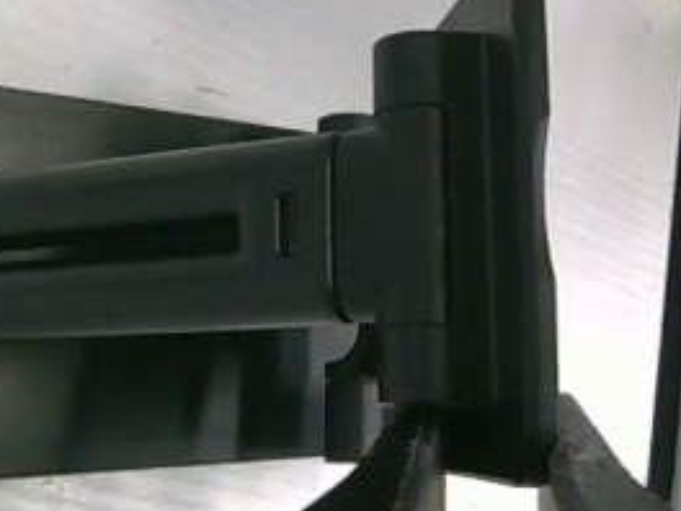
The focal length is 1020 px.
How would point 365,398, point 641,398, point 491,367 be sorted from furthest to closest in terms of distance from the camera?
point 641,398 > point 365,398 > point 491,367

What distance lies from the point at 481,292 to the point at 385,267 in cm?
1.3

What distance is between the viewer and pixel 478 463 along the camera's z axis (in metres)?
0.128

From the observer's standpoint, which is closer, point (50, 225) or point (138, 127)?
point (50, 225)

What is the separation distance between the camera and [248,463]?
0.732ft

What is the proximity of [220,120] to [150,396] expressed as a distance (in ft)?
0.204

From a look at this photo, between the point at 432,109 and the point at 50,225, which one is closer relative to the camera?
the point at 432,109

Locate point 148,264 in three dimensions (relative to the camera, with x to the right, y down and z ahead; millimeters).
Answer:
(-27, 1, 149)

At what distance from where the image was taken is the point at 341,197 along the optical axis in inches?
5.47

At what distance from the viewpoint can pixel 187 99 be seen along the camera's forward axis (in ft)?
0.743

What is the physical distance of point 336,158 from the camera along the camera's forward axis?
0.460 feet

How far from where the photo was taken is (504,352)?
127mm

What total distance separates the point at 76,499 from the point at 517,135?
11.8 centimetres

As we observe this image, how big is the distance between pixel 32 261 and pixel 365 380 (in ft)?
0.248

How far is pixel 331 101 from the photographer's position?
0.817 feet

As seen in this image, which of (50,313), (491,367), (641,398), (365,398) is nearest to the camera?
(491,367)

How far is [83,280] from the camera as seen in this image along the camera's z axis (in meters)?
0.153

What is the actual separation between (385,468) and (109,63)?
134 mm

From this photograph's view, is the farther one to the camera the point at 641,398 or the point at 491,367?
the point at 641,398

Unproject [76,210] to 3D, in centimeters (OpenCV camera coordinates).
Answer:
(-3.8, -0.6, 15.5)

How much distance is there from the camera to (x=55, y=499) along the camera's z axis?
19.9cm

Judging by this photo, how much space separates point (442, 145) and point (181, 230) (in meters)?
0.041

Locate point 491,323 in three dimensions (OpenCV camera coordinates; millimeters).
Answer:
(19, 9, 128)
